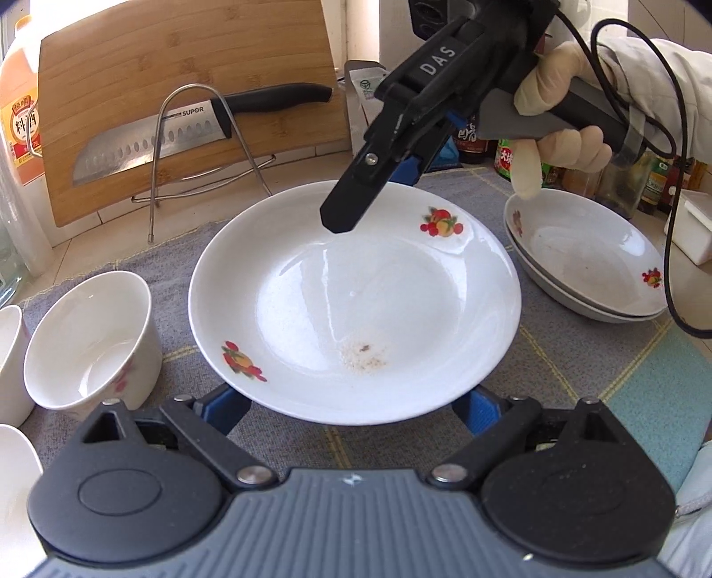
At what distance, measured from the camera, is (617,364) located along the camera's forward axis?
193 mm

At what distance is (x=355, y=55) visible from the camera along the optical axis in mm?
444

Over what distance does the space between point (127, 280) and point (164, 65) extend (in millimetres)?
265

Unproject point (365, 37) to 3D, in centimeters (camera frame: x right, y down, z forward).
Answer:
(1.5, -41.6, 40.7)

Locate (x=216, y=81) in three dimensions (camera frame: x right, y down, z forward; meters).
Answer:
(-0.153, -0.241, 0.285)

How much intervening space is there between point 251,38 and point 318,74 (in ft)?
0.307

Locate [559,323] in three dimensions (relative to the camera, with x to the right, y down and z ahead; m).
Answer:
(0.160, 0.019, 0.225)

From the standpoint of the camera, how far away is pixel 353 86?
36.6 centimetres

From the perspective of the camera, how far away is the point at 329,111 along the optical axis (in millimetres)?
348

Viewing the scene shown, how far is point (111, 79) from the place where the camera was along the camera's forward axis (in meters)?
0.233

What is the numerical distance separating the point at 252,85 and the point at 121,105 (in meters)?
0.155

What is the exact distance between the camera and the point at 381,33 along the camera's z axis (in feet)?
1.212

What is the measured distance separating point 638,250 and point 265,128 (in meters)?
0.426

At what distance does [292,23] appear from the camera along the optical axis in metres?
0.284

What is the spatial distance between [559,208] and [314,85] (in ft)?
0.989

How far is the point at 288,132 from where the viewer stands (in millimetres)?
353

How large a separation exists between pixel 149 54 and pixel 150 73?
2.6 cm

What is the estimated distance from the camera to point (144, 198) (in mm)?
324
